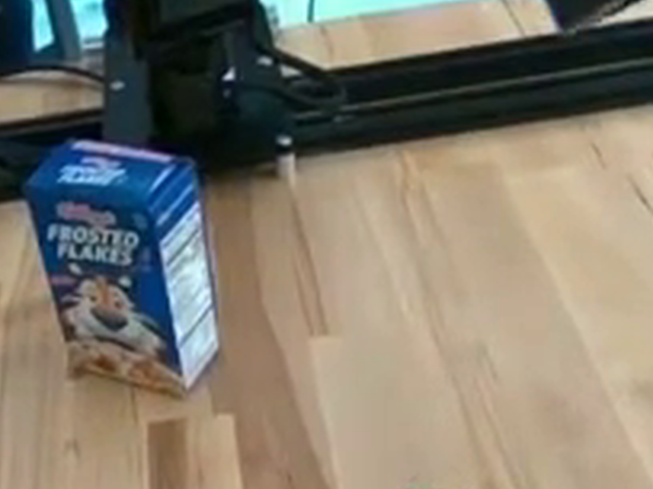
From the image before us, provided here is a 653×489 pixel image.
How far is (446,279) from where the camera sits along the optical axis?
60.3 centimetres

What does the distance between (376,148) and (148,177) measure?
0.262 m

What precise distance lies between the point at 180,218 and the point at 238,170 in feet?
0.715

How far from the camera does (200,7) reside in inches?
24.11

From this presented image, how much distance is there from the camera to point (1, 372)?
55.9cm

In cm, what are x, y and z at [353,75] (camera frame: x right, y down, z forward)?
(1.4, -11.5, 75.1)

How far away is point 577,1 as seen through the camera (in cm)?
19.1

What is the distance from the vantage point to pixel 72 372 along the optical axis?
1.825ft

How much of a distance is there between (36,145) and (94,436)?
11.24 inches

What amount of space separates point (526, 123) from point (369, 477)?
314 mm

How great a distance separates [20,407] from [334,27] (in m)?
0.432

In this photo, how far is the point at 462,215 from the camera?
64.9cm

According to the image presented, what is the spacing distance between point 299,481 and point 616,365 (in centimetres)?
16.8

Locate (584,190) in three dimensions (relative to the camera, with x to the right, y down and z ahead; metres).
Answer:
(0.146, -0.029, 0.661)

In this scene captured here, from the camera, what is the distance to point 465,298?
23.24 inches

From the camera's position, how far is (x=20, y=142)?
0.729 m

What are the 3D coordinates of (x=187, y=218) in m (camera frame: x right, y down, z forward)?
(-0.067, -0.012, 0.494)

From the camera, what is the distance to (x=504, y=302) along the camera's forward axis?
58.7 centimetres
